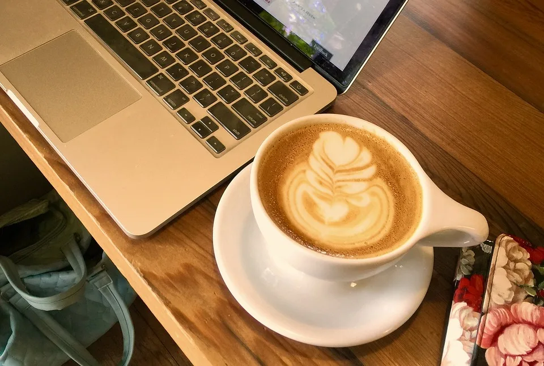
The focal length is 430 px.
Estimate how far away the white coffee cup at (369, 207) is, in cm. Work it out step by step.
Edge pixels: (254, 217), (485, 219)
True size ~ 17.3 cm
Size in pixels = sqrt((485 - 254)**2 + (219 - 217)**2) = 231 px
Depth = focal length * true size / size in pixels = 430 * 17.3 / 231 = 32.2 cm
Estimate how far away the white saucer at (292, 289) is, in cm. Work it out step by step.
Edge pixels: (216, 211), (421, 303)
True size ~ 18.8 cm
Size in pixels = sqrt((421 - 216)**2 + (303 - 211)**2) = 225 px
Depth = focal length * true size / size in pixels = 430 * 18.8 / 225 = 35.9 cm
